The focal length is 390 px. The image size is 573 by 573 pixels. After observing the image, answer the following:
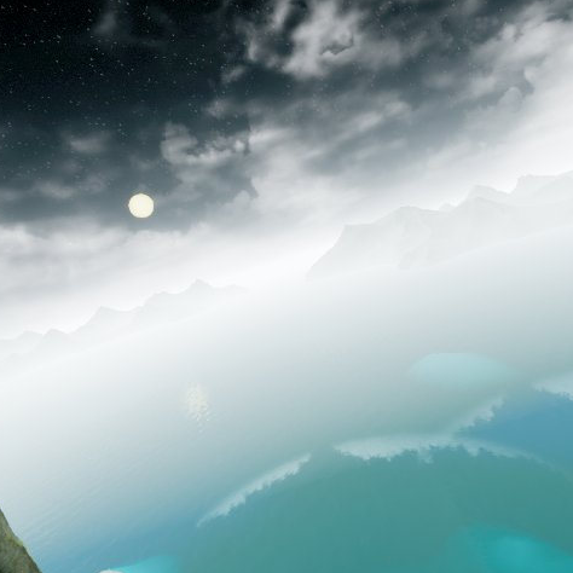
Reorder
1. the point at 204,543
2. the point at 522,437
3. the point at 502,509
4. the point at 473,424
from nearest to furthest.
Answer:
the point at 502,509 → the point at 204,543 → the point at 522,437 → the point at 473,424

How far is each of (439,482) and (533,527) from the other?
72.3ft

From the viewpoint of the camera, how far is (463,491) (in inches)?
2704

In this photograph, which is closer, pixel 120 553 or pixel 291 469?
pixel 120 553

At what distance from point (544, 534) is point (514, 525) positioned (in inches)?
118

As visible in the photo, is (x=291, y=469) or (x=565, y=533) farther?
(x=291, y=469)

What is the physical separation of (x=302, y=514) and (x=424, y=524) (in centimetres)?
2073

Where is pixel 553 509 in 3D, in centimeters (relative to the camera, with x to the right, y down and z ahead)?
(3530, 2929, 5624)

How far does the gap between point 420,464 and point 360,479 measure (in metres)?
11.3

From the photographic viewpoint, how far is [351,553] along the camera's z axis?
5997 cm

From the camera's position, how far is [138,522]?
269 feet

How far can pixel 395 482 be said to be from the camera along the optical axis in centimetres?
7212

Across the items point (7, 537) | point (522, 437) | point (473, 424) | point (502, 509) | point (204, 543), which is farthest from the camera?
point (473, 424)

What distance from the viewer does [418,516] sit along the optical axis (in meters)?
64.4

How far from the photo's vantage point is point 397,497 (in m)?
68.6

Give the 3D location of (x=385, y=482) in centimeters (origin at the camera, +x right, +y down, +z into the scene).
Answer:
(1706, 3406, 7273)

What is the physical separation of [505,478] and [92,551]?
76.4 meters

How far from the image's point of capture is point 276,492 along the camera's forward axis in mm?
79822

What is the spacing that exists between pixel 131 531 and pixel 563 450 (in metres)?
79.4

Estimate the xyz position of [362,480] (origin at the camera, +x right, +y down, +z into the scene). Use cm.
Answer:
(1375, 3553, 7661)

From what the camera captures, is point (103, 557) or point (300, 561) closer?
point (300, 561)

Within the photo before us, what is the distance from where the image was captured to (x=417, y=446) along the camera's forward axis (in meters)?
80.9

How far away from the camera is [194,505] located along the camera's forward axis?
82596mm
